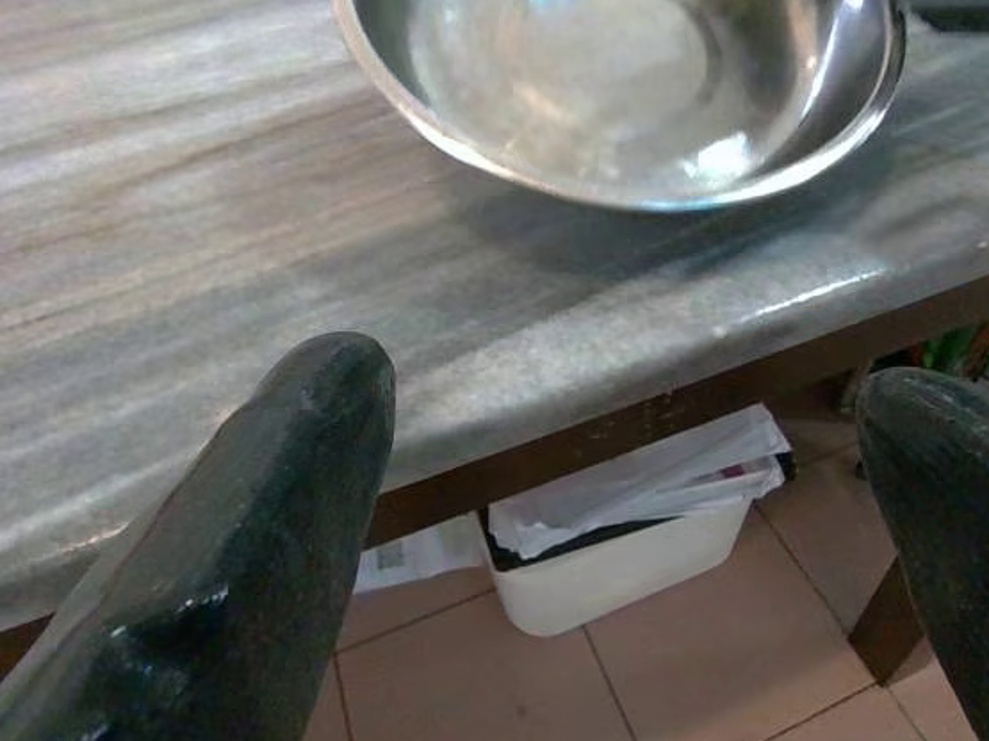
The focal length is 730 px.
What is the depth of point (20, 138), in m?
0.249
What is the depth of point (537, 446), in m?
0.168
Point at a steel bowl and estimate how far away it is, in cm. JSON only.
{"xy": [588, 54], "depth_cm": 22.7}
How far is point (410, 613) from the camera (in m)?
0.866
